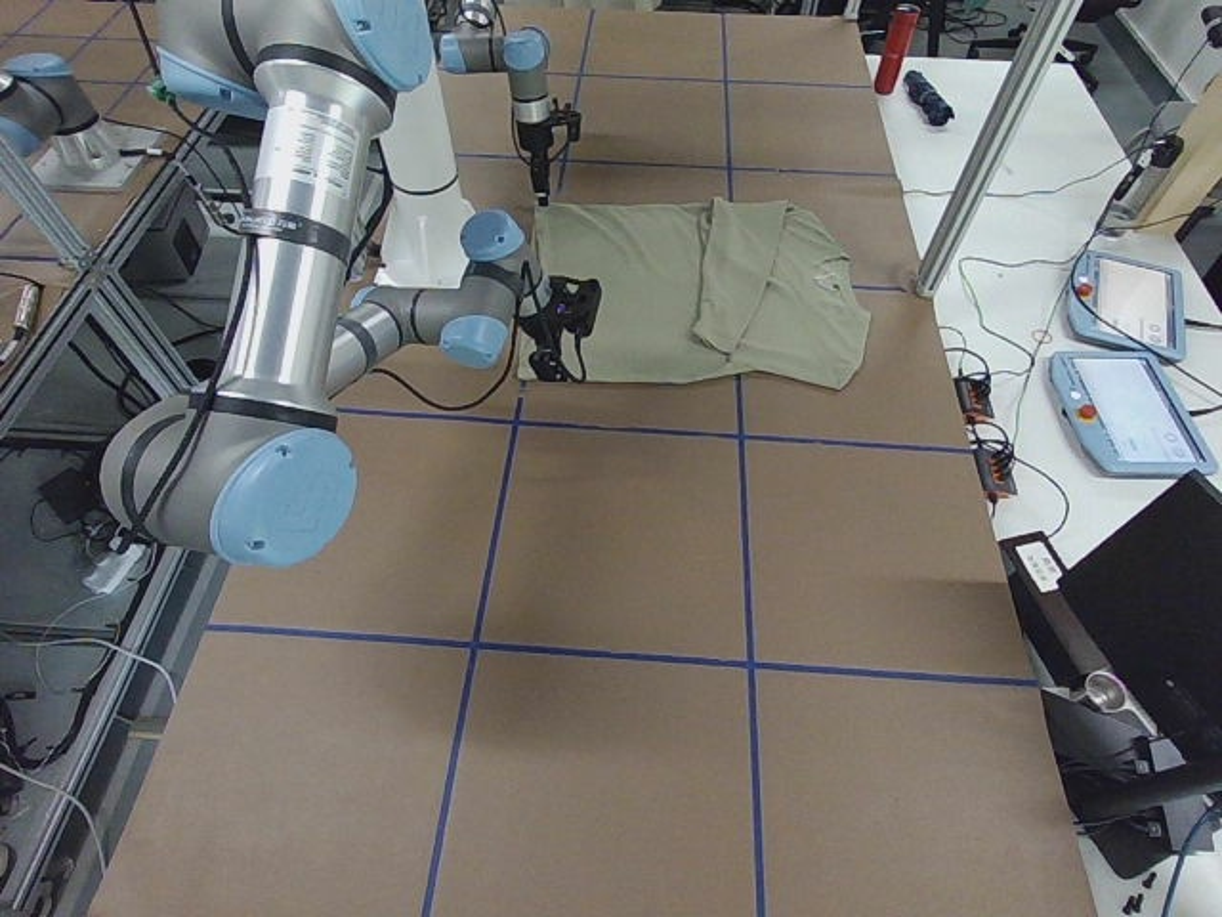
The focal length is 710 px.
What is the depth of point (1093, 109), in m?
2.046
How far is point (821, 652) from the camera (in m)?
1.018
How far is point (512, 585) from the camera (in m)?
1.079
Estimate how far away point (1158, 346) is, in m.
1.470
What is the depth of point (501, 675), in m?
1.001
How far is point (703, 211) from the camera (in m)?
1.571
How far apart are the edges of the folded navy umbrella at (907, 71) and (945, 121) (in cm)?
24.5
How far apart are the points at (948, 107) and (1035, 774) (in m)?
1.804
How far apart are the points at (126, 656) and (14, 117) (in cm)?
123.8
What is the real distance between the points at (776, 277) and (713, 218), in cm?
20.7
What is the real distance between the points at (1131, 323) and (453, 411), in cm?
143.3
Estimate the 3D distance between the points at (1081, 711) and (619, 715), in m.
0.682
